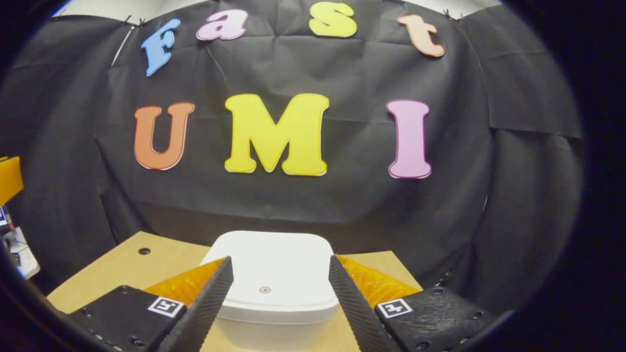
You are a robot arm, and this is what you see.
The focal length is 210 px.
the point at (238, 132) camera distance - 0.607 m
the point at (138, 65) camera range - 0.495 m
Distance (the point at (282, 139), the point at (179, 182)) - 0.418 m
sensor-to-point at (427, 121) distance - 0.591 m
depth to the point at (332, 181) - 0.643 m
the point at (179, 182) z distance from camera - 0.608 m
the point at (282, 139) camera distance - 0.619 m
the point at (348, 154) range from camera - 0.634 m
